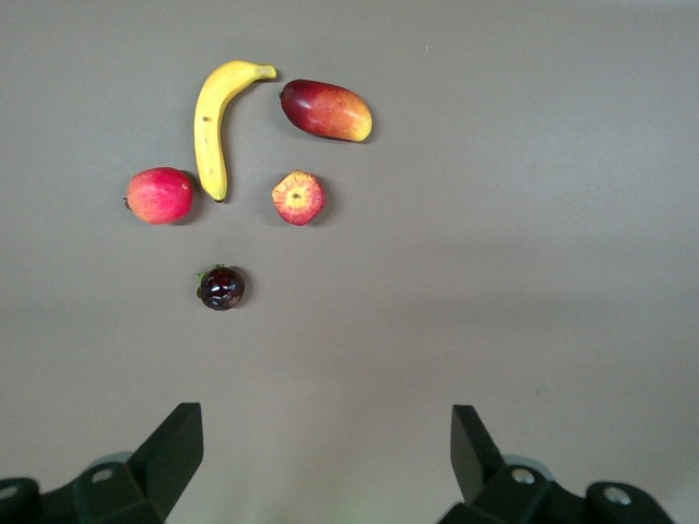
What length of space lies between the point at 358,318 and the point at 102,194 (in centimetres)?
40.5

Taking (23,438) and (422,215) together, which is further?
(23,438)

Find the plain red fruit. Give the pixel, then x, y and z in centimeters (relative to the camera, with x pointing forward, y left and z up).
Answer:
(160, 194), at (53.2, 24.4, 9.1)

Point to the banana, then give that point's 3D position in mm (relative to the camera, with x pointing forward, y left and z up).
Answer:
(214, 123), at (546, 179, 185)

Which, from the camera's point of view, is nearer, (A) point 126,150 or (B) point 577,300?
(A) point 126,150

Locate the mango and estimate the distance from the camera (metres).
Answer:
[326,110], 0.525 metres

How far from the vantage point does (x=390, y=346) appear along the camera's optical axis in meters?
0.638

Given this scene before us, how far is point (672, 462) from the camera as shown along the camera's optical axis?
2.225ft

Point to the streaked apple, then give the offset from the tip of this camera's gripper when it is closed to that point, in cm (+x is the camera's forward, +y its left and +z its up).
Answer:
[297,198], offset (37.2, 6.0, 14.9)

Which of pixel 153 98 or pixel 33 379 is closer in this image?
pixel 153 98

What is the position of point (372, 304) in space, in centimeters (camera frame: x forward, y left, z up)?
(62.6, -2.9, -5.5)

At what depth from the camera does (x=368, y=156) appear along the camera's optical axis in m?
0.589

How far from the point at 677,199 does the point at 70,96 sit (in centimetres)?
86.1

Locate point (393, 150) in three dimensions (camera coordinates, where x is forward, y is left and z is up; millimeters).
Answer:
(588, -57, 162)

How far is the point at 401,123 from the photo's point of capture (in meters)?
0.582

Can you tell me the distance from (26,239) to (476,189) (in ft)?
2.122

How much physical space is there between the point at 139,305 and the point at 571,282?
25.19 inches

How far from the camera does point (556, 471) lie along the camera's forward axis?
0.678m

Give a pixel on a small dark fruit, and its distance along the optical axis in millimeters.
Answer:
(221, 287), 570 millimeters

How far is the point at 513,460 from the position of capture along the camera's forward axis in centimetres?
67.3

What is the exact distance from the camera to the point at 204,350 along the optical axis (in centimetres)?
63.5

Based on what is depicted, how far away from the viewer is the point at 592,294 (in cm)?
62.6

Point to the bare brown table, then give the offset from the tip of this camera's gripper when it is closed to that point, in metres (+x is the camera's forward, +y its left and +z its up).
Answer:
(546, 217), offset (0.441, -0.289, 0.133)
